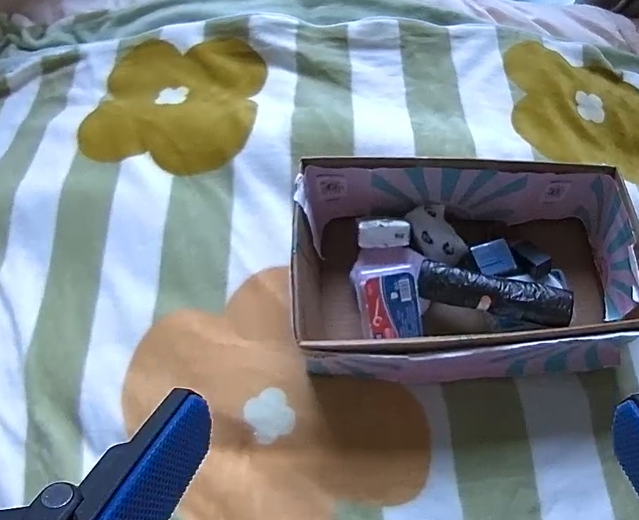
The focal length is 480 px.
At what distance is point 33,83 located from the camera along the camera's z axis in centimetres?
65.1

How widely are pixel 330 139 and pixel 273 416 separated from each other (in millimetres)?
302

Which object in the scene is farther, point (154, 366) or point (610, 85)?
point (610, 85)

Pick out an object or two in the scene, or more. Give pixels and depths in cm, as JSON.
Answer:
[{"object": "bottle", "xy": [386, 288], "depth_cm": 41.3}, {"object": "black roll", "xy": [495, 292], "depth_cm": 40.7}]

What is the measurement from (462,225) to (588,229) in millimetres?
145

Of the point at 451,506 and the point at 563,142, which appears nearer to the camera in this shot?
the point at 451,506

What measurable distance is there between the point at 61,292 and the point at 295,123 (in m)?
0.324

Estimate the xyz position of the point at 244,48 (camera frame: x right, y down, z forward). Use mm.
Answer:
(-115, -292, 625)

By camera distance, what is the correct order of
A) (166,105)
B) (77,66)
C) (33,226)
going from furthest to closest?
(77,66) → (166,105) → (33,226)

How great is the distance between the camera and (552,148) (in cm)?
52.0

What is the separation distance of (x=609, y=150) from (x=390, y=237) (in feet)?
1.131

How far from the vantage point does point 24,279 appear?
463 millimetres

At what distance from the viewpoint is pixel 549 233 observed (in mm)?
479

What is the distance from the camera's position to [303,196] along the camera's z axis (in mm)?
418

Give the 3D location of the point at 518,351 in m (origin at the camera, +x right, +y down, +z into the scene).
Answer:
(0.166, 0.078, 0.376)

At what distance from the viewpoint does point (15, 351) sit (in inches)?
16.53

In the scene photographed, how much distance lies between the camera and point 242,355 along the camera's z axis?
440 millimetres

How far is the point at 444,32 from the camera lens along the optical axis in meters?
0.628
